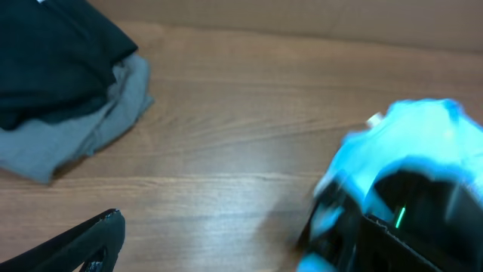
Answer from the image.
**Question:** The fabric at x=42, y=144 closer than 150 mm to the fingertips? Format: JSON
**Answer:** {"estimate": false}

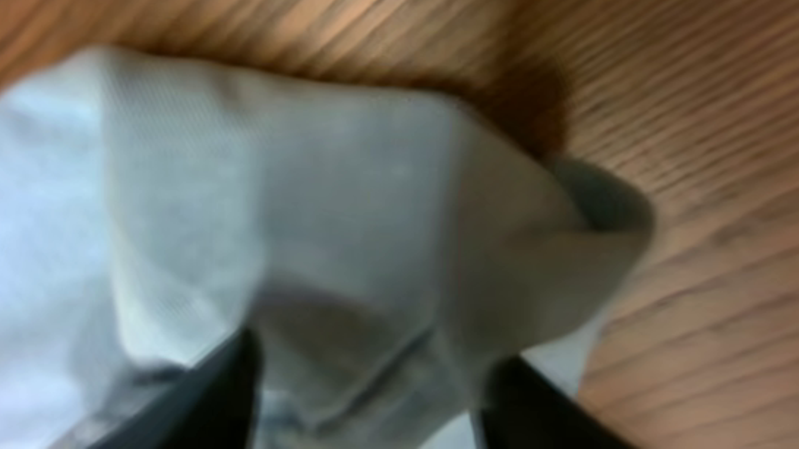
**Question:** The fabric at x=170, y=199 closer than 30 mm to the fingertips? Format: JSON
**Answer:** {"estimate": false}

